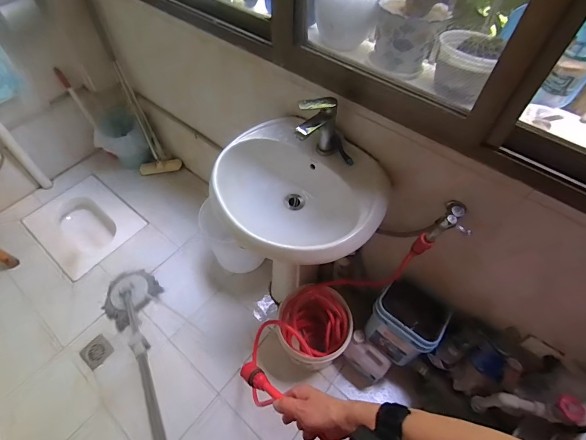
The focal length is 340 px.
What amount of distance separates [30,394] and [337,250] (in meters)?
1.263

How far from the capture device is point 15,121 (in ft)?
4.784

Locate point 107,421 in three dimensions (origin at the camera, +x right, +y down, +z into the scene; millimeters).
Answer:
(-628, 676, 1175)

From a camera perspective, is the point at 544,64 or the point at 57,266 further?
the point at 57,266

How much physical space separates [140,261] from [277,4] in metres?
1.227

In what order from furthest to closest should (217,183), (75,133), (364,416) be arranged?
(75,133)
(217,183)
(364,416)

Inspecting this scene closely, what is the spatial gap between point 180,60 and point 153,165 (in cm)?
68.5

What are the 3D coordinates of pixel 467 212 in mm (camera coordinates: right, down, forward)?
(426, -23, 850)

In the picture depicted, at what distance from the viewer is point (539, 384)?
39.67 inches

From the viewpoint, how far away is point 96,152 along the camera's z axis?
74.80 inches

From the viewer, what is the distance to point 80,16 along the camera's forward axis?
1.318m

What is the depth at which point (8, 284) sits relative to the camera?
57.11 inches

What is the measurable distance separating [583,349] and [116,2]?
6.101 ft

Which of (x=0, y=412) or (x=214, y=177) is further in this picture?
(x=0, y=412)

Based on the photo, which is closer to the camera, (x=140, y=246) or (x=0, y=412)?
(x=0, y=412)

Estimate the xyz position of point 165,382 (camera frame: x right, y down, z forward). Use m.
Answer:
(-0.457, 0.572, 1.231)

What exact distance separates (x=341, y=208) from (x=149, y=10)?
0.984m

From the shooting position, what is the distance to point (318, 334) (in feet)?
4.393

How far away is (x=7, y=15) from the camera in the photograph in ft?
3.938

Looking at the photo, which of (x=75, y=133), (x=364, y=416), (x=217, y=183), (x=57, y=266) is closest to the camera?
(x=364, y=416)

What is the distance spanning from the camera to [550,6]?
1.569 ft

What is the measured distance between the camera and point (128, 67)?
146.9 centimetres

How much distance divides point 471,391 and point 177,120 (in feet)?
4.944
